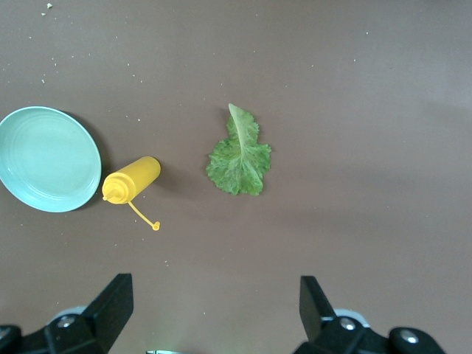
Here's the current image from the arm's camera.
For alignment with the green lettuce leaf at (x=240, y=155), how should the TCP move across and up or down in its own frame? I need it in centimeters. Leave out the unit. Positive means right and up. (1.9, 6.0)
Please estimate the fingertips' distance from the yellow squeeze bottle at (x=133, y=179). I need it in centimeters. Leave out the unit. 29.5
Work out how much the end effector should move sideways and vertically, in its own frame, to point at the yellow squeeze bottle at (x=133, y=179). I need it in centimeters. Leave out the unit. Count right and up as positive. (-14.0, 2.8)
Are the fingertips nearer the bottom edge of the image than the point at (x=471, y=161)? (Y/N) Y
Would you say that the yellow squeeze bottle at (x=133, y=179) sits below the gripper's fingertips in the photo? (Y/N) N
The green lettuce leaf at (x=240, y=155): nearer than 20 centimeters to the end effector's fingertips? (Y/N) N
